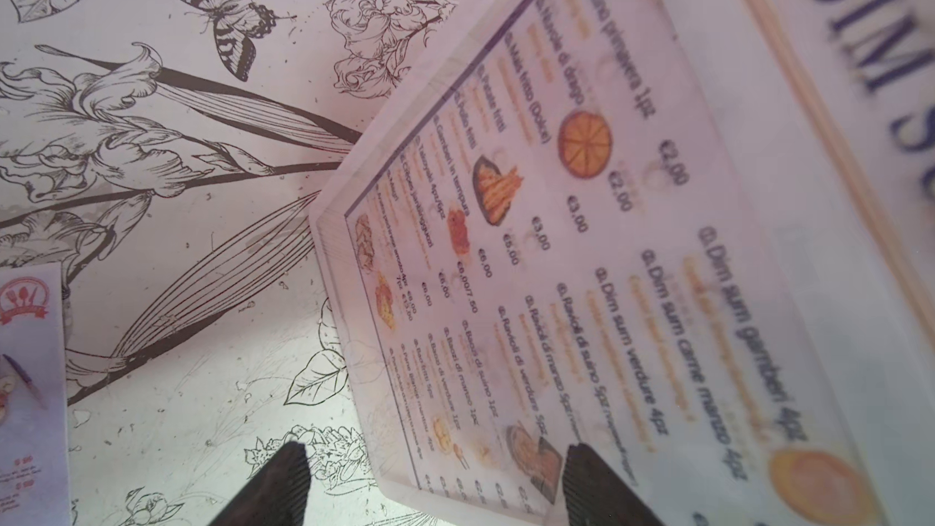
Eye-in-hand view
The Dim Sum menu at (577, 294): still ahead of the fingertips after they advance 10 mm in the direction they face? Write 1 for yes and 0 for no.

1

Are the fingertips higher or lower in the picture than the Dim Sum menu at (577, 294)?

lower

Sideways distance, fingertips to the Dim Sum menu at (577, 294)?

36 mm right

